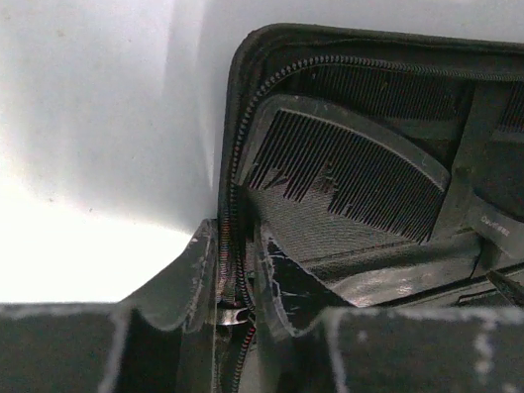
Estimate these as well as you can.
How far does the TCP still need to travel forward to reach the level of the black comb at (318,149)? Report lengths in centimetres. Answer: 2.2 cm.
With respect to the gripper, is the black comb at (318,149) located on the left or on the right? Answer: Right.
